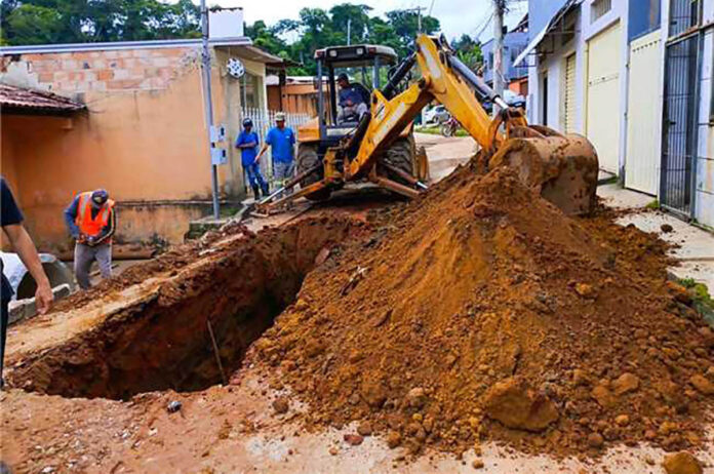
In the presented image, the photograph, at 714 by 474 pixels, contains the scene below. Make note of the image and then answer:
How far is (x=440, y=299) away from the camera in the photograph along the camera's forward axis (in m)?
4.18

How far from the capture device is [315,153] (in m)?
10.5

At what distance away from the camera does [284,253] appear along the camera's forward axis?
324 inches

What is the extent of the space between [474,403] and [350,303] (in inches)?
63.9

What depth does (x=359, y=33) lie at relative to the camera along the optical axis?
51.6 meters

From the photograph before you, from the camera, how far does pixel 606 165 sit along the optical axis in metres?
11.6

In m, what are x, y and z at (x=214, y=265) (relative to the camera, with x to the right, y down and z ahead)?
(-1.62, 0.32, 7.11)

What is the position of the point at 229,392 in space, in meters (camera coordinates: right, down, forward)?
(-0.84, 1.02, 4.09)

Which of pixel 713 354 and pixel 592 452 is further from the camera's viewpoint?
pixel 713 354

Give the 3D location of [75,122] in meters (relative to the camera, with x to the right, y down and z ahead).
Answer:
(-5.91, -2.40, 13.10)

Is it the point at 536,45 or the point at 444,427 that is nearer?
the point at 444,427

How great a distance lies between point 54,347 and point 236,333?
2593 mm

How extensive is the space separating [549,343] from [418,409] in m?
0.87

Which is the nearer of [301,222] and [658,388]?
[658,388]

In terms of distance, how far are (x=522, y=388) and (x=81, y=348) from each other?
3.71m

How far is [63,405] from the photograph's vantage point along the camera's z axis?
162 inches

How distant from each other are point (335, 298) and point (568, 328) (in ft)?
6.58

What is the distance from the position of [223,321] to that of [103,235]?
215 cm

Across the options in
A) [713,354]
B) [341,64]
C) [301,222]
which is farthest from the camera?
[341,64]

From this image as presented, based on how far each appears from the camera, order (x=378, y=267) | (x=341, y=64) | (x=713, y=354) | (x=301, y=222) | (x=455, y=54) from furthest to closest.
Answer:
1. (x=341, y=64)
2. (x=301, y=222)
3. (x=455, y=54)
4. (x=378, y=267)
5. (x=713, y=354)

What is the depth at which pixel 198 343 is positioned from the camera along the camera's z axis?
6.81 m

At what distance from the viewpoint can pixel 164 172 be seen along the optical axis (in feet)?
42.9

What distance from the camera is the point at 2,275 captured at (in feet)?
11.4
